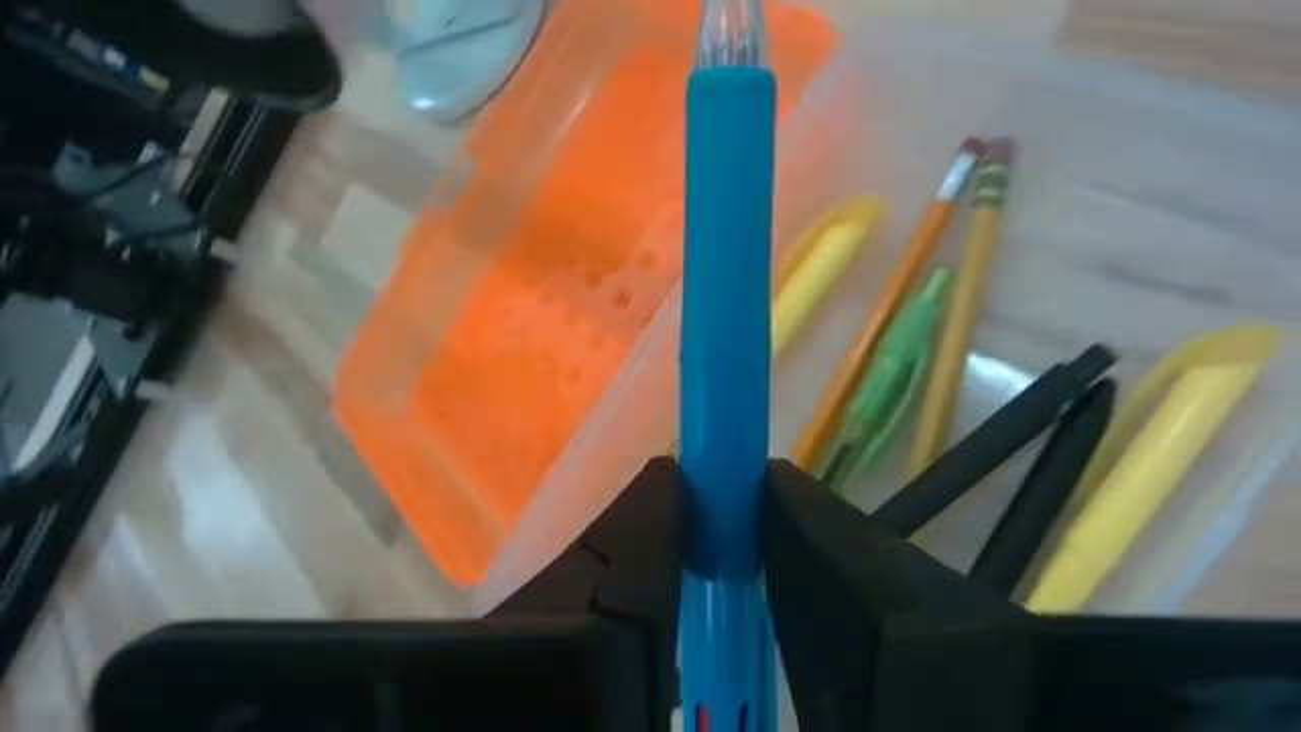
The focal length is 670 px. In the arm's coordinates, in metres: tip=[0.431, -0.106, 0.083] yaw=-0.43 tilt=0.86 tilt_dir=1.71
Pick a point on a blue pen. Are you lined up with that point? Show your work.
Blue pen: at (728, 700)
Going straight down, the gripper lands at: (867, 533)
Offset right in the picture ≈ -0.002 m
Offset up in the picture ≈ -0.033 m
Picture right, in the arm's axes = (cos(yaw), sin(yaw)) = (cos(-0.43), sin(-0.43)) = (0.909, -0.417)
Picture up, in the arm's axes = (-sin(yaw), cos(yaw)) = (0.417, 0.909)
Move = offset right × picture right + offset up × picture up = -0.002 × (0.909, -0.417) + (-0.033) × (0.417, 0.909) = (-0.016, -0.029) m
Goal = tip + move = (0.431, -0.106) + (-0.016, -0.029) = (0.415, -0.135) m
Distance to move = √((-0.016)² + (-0.029)²) = 0.033 m
Lined up (within 0.02 m)? 0.033 ≥ 0.02, so no
